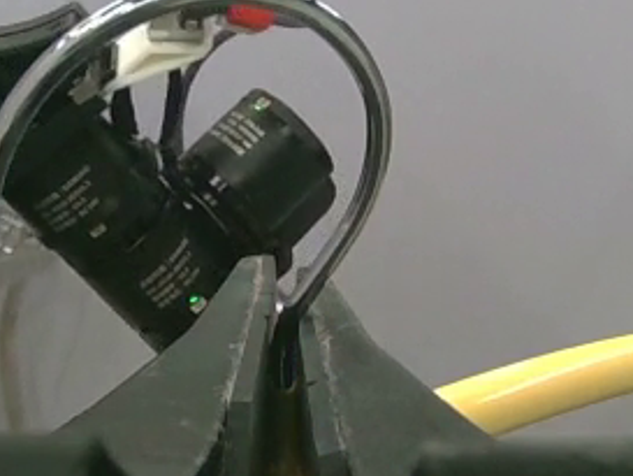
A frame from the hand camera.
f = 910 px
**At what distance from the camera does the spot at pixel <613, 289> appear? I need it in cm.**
88.8 centimetres

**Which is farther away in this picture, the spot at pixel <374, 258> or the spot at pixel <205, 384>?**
the spot at pixel <374, 258>

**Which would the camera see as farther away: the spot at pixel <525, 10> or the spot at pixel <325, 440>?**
the spot at pixel <525, 10>

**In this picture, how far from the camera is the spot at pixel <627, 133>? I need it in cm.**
86.1 centimetres

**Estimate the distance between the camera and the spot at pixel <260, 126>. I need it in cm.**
41.8 centimetres

